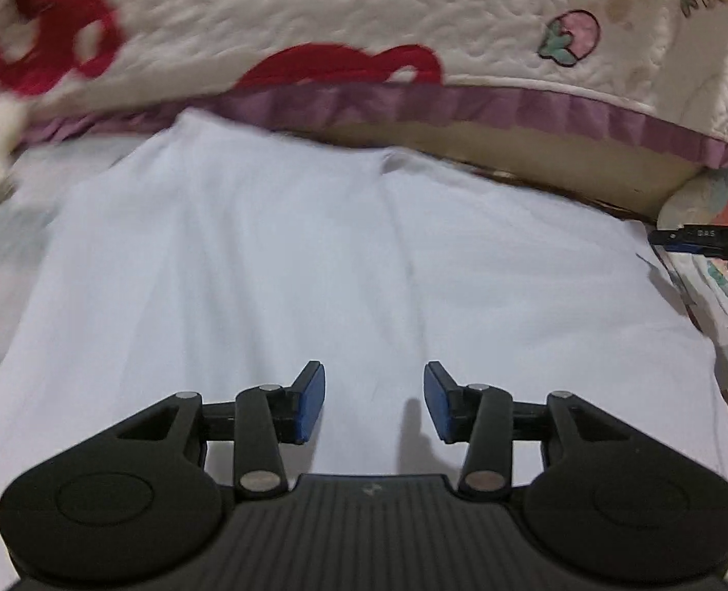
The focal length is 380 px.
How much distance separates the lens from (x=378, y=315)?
0.251 m

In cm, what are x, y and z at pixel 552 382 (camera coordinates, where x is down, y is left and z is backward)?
(6.6, -14.0, -25.8)

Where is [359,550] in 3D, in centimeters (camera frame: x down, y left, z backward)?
(3.6, 0.1, -4.6)

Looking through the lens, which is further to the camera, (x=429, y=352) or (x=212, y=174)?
(x=212, y=174)

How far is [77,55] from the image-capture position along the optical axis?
9.11 inches

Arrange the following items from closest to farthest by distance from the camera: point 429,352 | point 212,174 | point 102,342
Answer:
point 102,342 < point 429,352 < point 212,174

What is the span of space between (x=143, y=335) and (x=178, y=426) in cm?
14.8

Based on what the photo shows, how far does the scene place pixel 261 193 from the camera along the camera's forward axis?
11.60 inches

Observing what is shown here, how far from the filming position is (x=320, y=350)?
0.222 metres

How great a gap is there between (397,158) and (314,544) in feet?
1.237

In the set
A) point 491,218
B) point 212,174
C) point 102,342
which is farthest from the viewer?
point 491,218

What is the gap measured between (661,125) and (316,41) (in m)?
0.426

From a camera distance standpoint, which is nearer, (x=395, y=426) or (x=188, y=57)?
(x=395, y=426)

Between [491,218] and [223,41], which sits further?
[491,218]

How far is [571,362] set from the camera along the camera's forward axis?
0.902 feet

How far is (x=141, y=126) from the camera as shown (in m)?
0.306

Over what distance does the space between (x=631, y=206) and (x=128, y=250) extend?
65.0cm

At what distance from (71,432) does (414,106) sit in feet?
1.250

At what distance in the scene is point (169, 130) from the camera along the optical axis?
312 mm

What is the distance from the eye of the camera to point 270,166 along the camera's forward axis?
0.320m

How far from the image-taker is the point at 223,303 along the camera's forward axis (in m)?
0.225

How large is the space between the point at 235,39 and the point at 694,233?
0.500m

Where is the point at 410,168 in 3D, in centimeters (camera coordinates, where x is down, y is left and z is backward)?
(-13.0, -4.8, -37.8)
